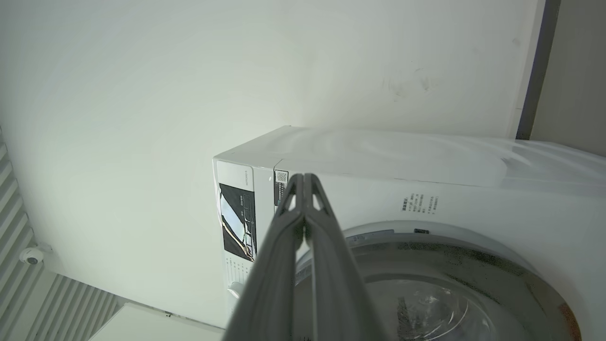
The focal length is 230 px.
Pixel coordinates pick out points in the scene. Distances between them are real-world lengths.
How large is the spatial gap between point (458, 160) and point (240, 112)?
850mm

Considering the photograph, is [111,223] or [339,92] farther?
[111,223]

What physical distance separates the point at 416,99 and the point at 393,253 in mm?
705

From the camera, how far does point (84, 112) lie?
1.19 m

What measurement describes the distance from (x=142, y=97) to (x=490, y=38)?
145.3 cm

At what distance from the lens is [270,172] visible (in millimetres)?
409

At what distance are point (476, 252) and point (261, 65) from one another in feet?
3.06

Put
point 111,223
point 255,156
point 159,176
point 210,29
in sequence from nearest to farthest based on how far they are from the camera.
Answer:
point 255,156, point 210,29, point 159,176, point 111,223

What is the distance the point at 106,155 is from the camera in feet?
4.24

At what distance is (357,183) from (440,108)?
0.67m

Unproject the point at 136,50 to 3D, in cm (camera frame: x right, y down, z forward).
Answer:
(-76.7, -55.0, 107.2)

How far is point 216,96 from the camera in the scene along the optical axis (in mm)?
1043

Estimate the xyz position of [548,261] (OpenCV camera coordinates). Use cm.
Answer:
(37.2, 14.0, 33.1)

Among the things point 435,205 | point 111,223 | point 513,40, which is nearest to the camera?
point 435,205

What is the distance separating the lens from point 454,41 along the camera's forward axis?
30.18 inches

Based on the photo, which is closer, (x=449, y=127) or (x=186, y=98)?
(x=449, y=127)

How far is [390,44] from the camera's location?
818 mm

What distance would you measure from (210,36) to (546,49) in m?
1.21

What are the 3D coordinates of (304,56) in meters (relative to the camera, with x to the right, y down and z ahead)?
(0.013, -0.436, 0.908)

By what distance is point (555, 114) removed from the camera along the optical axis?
677mm

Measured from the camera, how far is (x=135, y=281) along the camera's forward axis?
5.109ft

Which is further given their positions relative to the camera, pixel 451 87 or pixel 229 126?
pixel 229 126

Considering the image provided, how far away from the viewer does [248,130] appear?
1049mm
